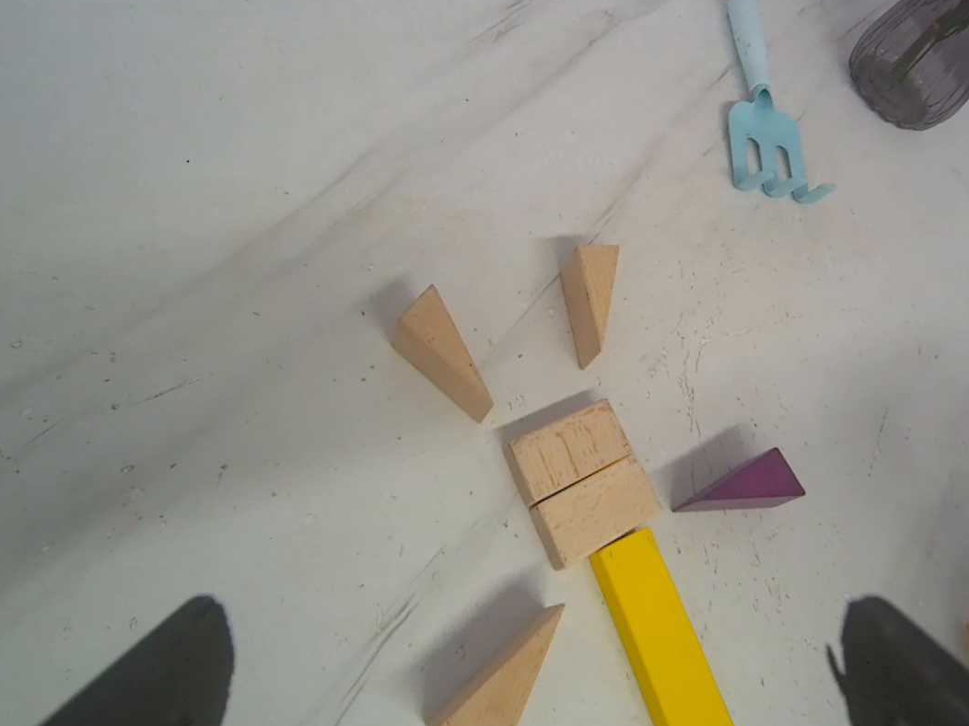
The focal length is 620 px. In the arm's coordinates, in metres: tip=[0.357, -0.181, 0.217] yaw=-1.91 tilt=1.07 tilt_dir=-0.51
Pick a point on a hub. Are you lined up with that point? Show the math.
Hub: pixel (583, 492)
Going straight down, the gripper lands at: (393, 683)
Error right in the image ≈ 0.079 m
Error up in the image ≈ 0.074 m
Image right, in the arm's axes = (cos(yaw), sin(yaw)) = (cos(-1.91), sin(-1.91)) = (-0.333, -0.943)
Image up, in the arm's axes = (-sin(yaw), cos(yaw)) = (0.943, -0.333)
Move = error right × image right + error up × image up = 0.079 × (-0.333, -0.943) + 0.074 × (0.943, -0.333) = (0.043, -0.099) m
Target = tip + move = (0.357, -0.181) + (0.043, -0.099) = (0.400, -0.280) m
Distance to move = √(0.043² + (-0.099)²) = 0.108 m
Lined up (within 0.02 m)? 0.108 ≥ 0.02, so no
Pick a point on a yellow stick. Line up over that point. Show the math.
Yellow stick: pixel (664, 654)
Going straight down, the gripper lands at: (393, 683)
Error right in the image ≈ 0.118 m
Error up in the image ≈ 0.012 m
Image right, in the arm's axes = (cos(yaw), sin(yaw)) = (cos(-1.91), sin(-1.91)) = (-0.333, -0.943)
Image up, in the arm's axes = (-sin(yaw), cos(yaw)) = (0.943, -0.333)
Move = error right × image right + error up × image up = 0.118 × (-0.333, -0.943) + 0.012 × (0.943, -0.333) = (-0.028, -0.115) m
Target = tip + move = (0.357, -0.181) + (-0.028, -0.115) = (0.329, -0.296) m
Distance to move = √((-0.028)² + (-0.115)²) = 0.118 m
Lined up already (within 0.02 m)? 0.118 ≥ 0.02, so no
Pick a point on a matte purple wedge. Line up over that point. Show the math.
Matte purple wedge: pixel (741, 482)
Going straight down, the gripper lands at: (393, 683)
Error right in the image ≈ 0.160 m
Error up in the image ≈ 0.083 m
Image right, in the arm's axes = (cos(yaw), sin(yaw)) = (cos(-1.91), sin(-1.91)) = (-0.333, -0.943)
Image up, in the arm's axes = (-sin(yaw), cos(yaw)) = (0.943, -0.333)
Move = error right × image right + error up × image up = 0.160 × (-0.333, -0.943) + 0.083 × (0.943, -0.333) = (0.025, -0.179) m
Target = tip + move = (0.357, -0.181) + (0.025, -0.179) = (0.382, -0.360) m
Distance to move = √(0.025² + (-0.179)²) = 0.181 m
Lined up already (within 0.02 m)? 0.181 ≥ 0.02, so no
